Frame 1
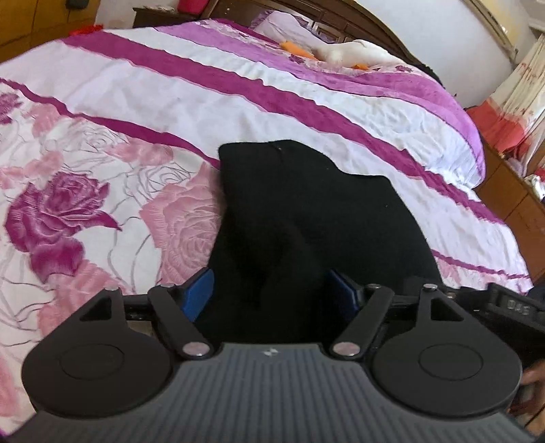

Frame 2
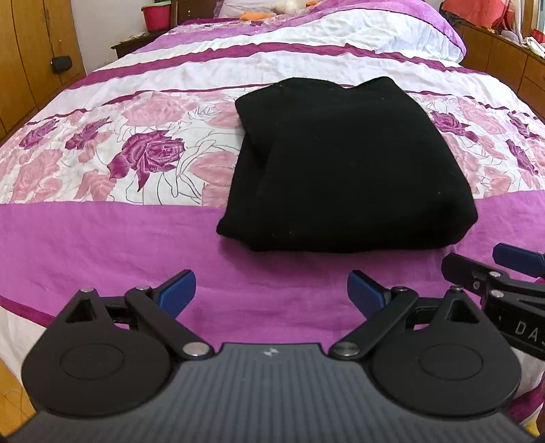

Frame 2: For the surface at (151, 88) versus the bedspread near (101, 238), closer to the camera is the bedspread near (101, 238).
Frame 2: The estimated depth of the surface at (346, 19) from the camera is 71.0 centimeters.
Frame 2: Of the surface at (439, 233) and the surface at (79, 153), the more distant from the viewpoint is the surface at (79, 153).
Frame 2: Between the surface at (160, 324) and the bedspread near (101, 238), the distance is 16.7 centimeters.
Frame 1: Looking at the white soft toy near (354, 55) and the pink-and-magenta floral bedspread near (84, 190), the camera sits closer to the pink-and-magenta floral bedspread.
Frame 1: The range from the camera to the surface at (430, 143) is 71.3 centimeters.
